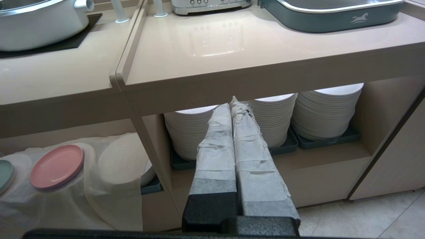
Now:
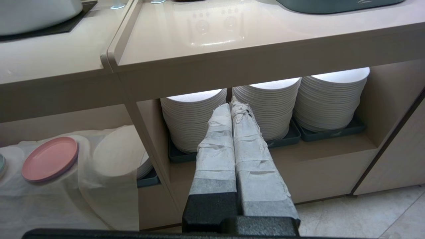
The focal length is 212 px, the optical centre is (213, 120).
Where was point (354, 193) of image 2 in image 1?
[350, 198]
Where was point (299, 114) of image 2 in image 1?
[298, 123]
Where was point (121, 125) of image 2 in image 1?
[125, 132]
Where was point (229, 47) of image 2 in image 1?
[229, 67]
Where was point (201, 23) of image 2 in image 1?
[202, 40]
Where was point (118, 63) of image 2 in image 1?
[126, 83]
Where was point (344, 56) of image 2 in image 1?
[337, 74]
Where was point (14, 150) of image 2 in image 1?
[21, 157]
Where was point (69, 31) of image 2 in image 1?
[77, 47]
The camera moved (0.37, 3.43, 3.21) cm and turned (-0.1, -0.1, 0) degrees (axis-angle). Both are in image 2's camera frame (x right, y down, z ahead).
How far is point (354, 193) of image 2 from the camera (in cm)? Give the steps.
Match in image 1: (350, 198)
Lens distortion: small
Without the rotation = (350, 198) rotated by (0.1, 0.1, 0) degrees = (350, 198)
Shift in y = 198 - 193 = 5 px, too small to triangulate
Depth ≈ 103.3 cm
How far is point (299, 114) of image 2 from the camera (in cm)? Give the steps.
Match in image 1: (298, 123)
Lens distortion: small
Without the rotation = (298, 123) rotated by (0.1, 0.1, 0) degrees = (298, 123)
Shift in y = 123 - 114 = 9 px, too small to triangulate
Depth ≈ 85.3 cm
